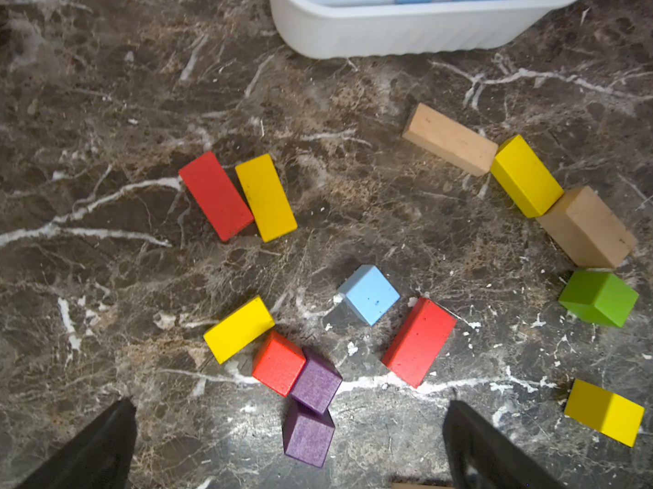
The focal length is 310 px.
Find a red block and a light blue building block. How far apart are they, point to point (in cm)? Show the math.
Red block: pixel (220, 201), depth ~ 23.3 cm
Light blue building block: pixel (370, 293), depth ~ 22.4 cm
Difference across the image ~ 12.8 cm
Depth difference = 23.3 - 22.4 = 0.9 cm
Distance = sqrt(difference across the image**2 + depth difference**2) = sqrt(12.8**2 + 0.9**2) = 12.8 cm
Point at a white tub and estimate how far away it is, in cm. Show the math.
Position in the image: (330, 22)
Opposite edges: (272, 14), (545, 14)
Span in the image = 545 - 272 = 273 px
Real span ~ 19.8 cm
Distance from the camera = focal length * real span / span in the image = 310 * 19.8 / 273 = 22.5 cm
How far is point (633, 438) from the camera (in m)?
0.234
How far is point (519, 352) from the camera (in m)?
0.262
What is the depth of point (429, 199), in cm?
26.2
